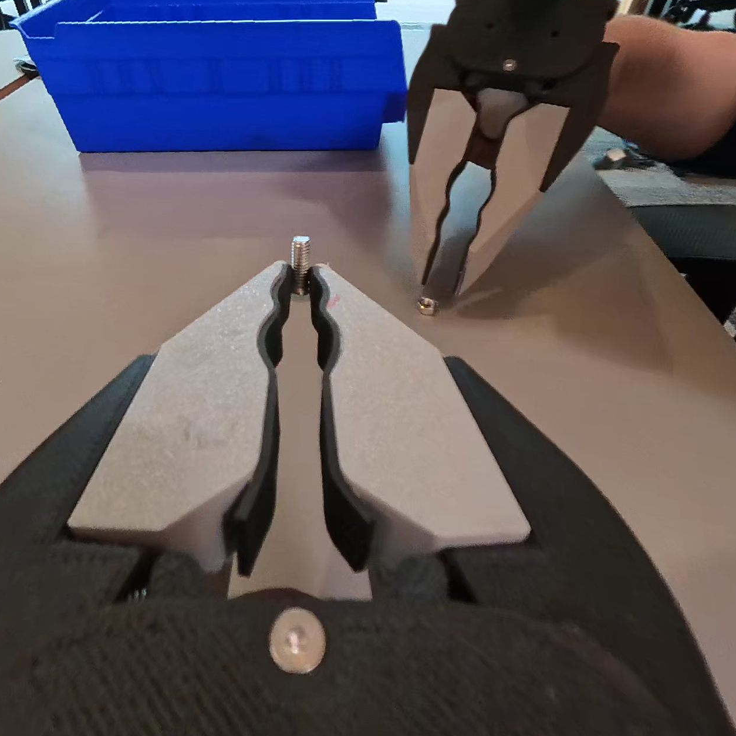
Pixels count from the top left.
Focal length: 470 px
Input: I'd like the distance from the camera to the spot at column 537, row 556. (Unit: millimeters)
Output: 69
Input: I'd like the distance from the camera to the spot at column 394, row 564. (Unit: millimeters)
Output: 75
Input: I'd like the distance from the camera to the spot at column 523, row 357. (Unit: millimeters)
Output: 253
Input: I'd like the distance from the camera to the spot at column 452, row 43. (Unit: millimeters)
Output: 229
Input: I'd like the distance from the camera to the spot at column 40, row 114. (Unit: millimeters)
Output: 412
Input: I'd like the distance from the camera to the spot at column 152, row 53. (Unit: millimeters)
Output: 304
